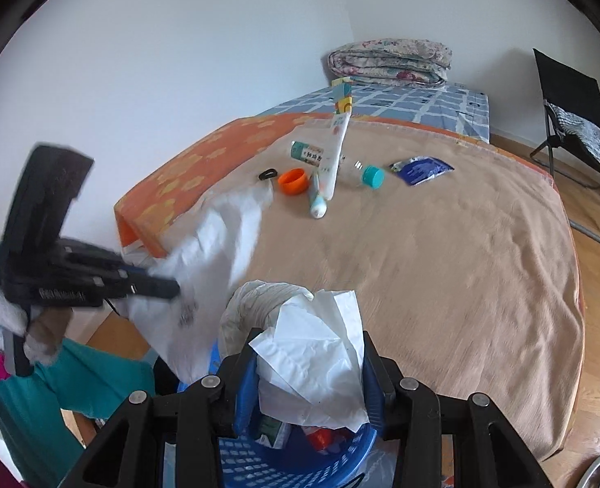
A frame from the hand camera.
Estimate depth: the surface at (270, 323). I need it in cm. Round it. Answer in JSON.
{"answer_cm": 10}

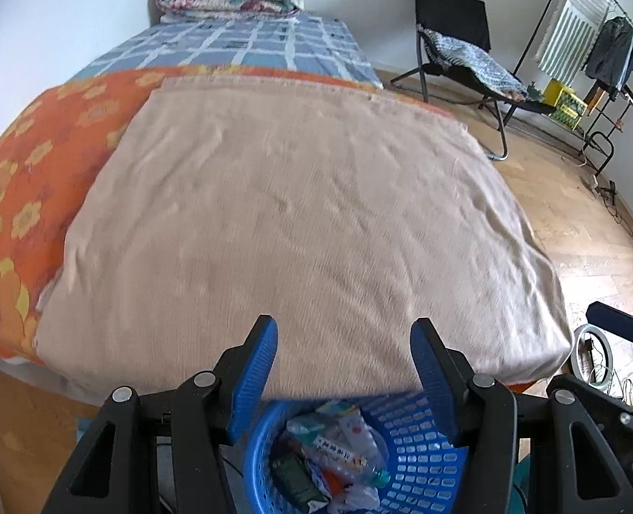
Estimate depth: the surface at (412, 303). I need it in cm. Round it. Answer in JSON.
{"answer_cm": 28}

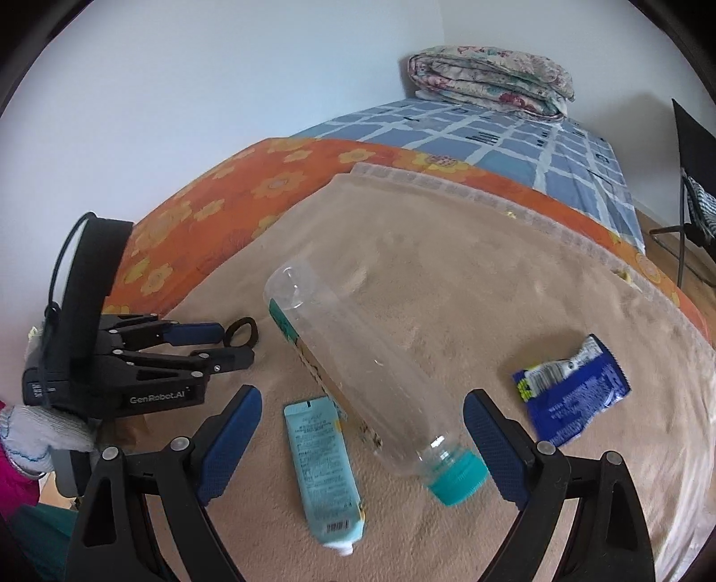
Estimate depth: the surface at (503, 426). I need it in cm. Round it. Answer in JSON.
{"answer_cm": 8}

